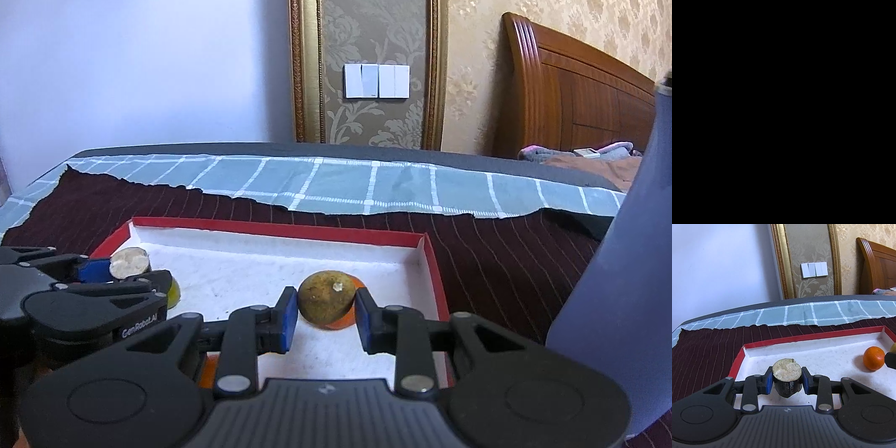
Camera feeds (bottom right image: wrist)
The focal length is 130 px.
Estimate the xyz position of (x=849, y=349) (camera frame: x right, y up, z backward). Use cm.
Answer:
(13.2, -2.6, -23.5)

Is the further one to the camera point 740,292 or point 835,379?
point 740,292

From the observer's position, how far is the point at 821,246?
0.628 metres

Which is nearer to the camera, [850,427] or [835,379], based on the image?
[850,427]

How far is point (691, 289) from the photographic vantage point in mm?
663

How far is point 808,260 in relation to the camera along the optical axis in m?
0.663

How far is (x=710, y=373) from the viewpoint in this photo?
24.7 centimetres

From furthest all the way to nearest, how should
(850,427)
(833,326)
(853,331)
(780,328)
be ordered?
(780,328) > (833,326) > (853,331) > (850,427)

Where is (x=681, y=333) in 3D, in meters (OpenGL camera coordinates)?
(-0.447, 0.014, -0.429)

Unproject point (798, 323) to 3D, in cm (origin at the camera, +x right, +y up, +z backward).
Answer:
(4.1, 3.5, -36.4)

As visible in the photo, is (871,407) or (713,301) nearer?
(871,407)

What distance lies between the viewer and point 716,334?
38.7 cm

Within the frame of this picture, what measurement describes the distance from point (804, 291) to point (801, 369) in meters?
0.705

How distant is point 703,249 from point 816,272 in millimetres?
738

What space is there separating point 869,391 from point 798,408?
0.160 ft

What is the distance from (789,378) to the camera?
0.411 ft

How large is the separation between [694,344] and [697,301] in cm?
53.2

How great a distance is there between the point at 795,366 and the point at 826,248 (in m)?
0.807

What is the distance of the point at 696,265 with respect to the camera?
0.596 meters

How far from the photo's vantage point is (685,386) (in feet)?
0.714

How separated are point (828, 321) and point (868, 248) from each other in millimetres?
856

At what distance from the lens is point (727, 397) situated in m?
0.070

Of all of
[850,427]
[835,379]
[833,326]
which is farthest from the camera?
[833,326]
